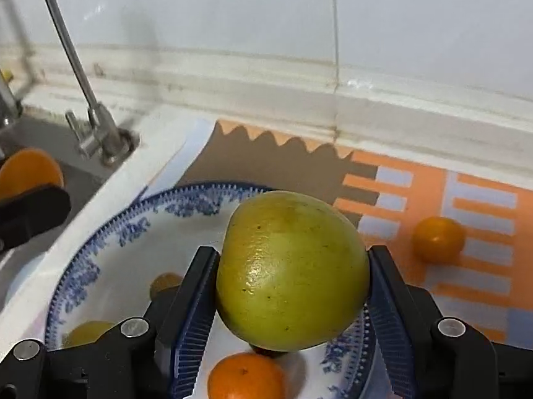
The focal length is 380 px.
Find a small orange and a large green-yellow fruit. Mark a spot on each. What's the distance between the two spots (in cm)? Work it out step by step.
Small orange: pixel (246, 387), depth ~ 15.6 cm
Large green-yellow fruit: pixel (293, 271), depth ~ 9.2 cm
Gap across the image ~ 8.6 cm
Depth gap = 15.6 - 9.2 = 6.4 cm
Distance = sqrt(gap across the image**2 + depth gap**2) = sqrt(8.6**2 + 6.4**2) = 10.7 cm
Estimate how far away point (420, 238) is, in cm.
23.1
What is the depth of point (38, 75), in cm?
49.8
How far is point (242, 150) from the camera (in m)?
0.329
